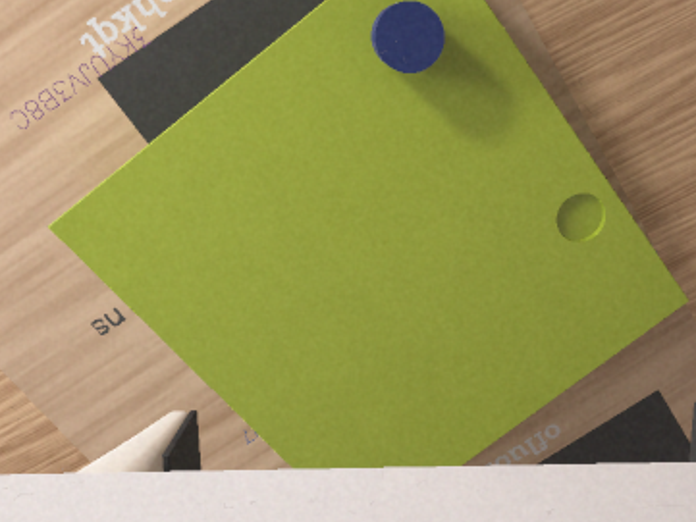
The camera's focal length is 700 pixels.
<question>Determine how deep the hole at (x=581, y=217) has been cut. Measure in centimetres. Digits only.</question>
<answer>0.3</answer>
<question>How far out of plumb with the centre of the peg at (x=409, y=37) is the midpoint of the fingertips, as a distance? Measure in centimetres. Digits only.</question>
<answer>7.4</answer>
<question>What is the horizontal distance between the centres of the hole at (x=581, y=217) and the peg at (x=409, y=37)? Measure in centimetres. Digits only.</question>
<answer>10.1</answer>
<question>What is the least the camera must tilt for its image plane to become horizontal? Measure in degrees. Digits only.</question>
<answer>19</answer>
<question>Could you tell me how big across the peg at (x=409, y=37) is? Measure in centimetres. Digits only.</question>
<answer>2.4</answer>
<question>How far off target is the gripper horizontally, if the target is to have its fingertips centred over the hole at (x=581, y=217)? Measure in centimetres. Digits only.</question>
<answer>7.8</answer>
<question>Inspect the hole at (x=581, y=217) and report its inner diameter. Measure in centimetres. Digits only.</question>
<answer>2.1</answer>
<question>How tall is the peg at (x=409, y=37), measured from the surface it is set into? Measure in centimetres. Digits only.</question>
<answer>2.2</answer>
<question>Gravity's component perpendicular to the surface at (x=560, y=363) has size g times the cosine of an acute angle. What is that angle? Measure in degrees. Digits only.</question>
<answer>0</answer>
